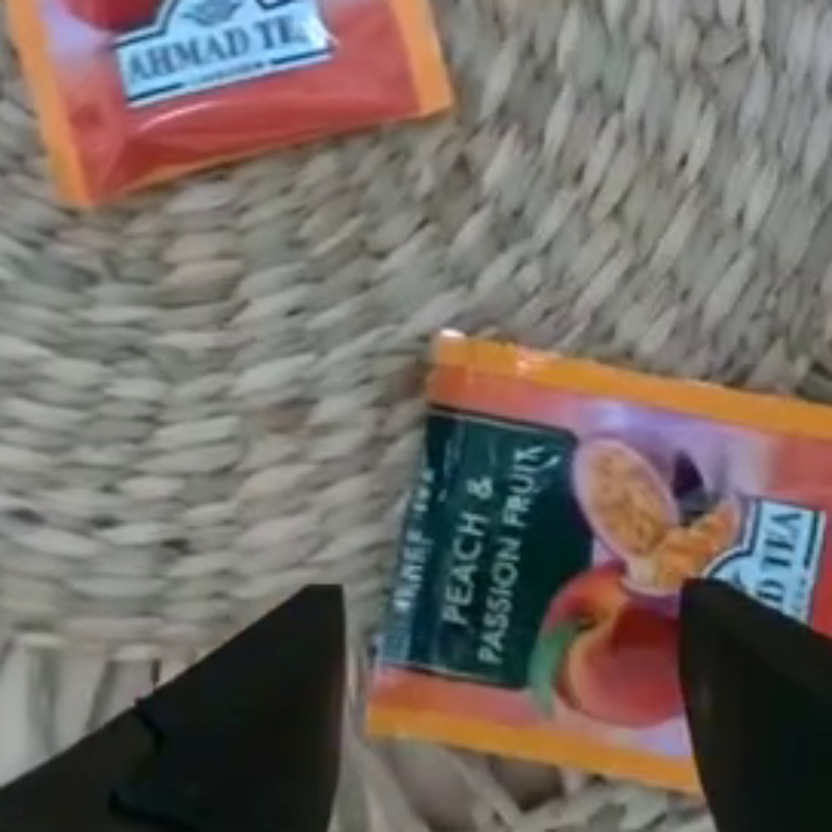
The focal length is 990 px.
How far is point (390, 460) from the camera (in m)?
0.164
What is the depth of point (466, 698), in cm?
16.2
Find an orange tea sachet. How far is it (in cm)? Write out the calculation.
Position in the image: (616, 481)
Endpoints: (601, 771), (675, 380)
Size in the image = sqrt((675 - 601)^2 + (771 - 380)^2) = 398 px
True size ≈ 6.4 cm
Depth = focal length * true size / size in the image = 990 * 6.4 / 398 = 15.9 cm
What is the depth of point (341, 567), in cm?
16.5
